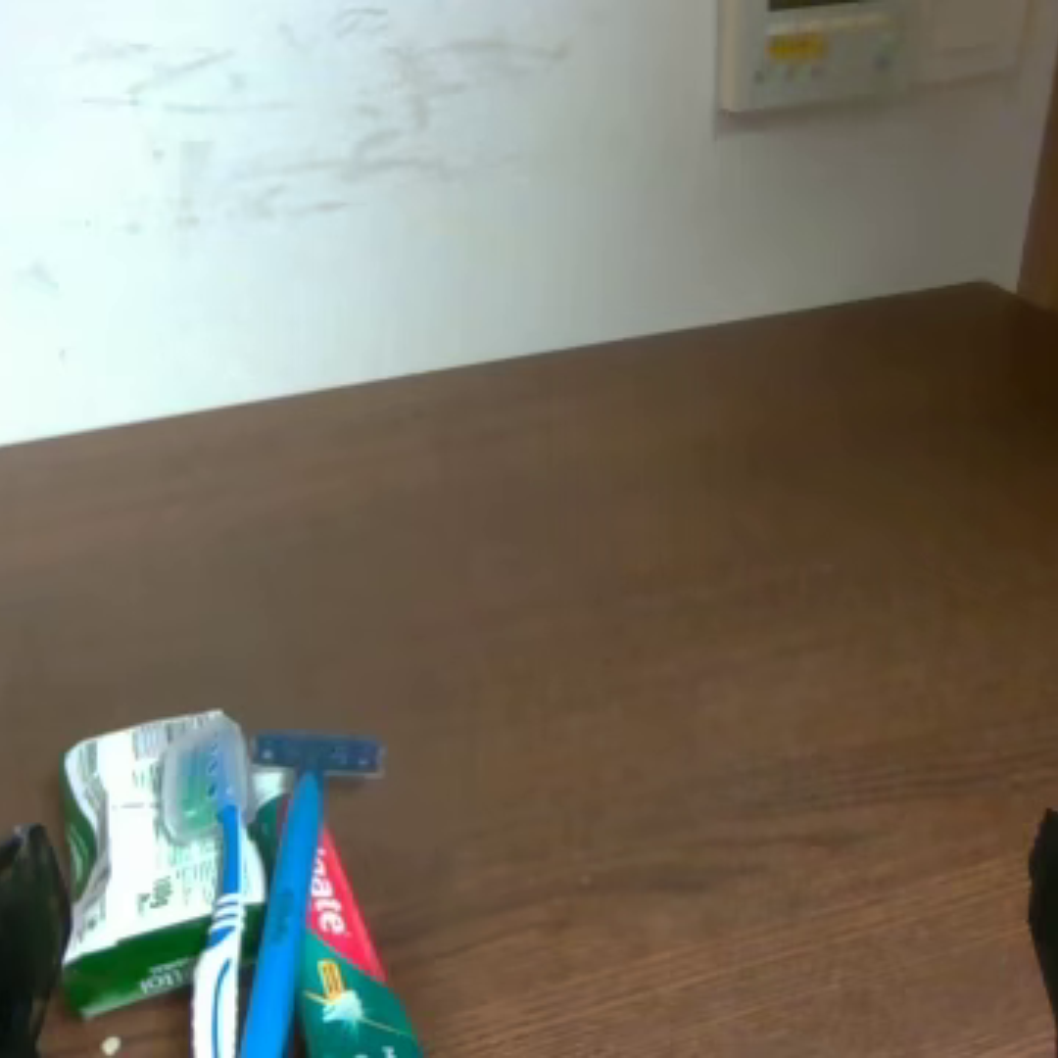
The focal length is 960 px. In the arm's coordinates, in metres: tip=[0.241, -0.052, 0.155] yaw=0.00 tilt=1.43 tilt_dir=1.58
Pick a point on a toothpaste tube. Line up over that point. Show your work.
Toothpaste tube: at (368, 1015)
Where the gripper would land: below the image
Offset right in the image ≈ -0.049 m
Offset up in the image ≈ 0.077 m
Image right, in the arm's axes = (cos(yaw), sin(yaw)) = (cos(0.00), sin(0.00)) = (1.000, 0.000)
Image up, in the arm's axes = (-sin(yaw), cos(yaw)) = (0.000, 1.000)
Move = offset right · image right + offset up · image up = -0.049 · (1.000, 0.000) + 0.077 · (0.000, 1.000) = (-0.049, 0.077) m
New position = tip + move = (0.241, -0.052) + (-0.049, 0.077) = (0.192, 0.025) m
Distance to move = √((-0.049)² + 0.077²) = 0.091 m
Lined up to begin with (within 0.02 m)? 0.091 ≥ 0.02, so no
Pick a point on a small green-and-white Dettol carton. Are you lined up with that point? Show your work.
Small green-and-white Dettol carton: at (139, 877)
Where the gripper would land: below the image
Offset right in the image ≈ -0.117 m
Offset up in the image ≈ 0.110 m
Image right, in the arm's axes = (cos(yaw), sin(yaw)) = (cos(0.00), sin(0.00)) = (1.000, 0.000)
Image up, in the arm's axes = (-sin(yaw), cos(yaw)) = (0.000, 1.000)
Move = offset right · image right + offset up · image up = -0.117 · (1.000, 0.000) + 0.110 · (0.000, 1.000) = (-0.117, 0.110) m
New position = tip + move = (0.241, -0.052) + (-0.117, 0.110) = (0.124, 0.058) m
Distance to move = √((-0.117)² + 0.110²) = 0.161 m
Lined up (within 0.02 m)? 0.161 ≥ 0.02, so no
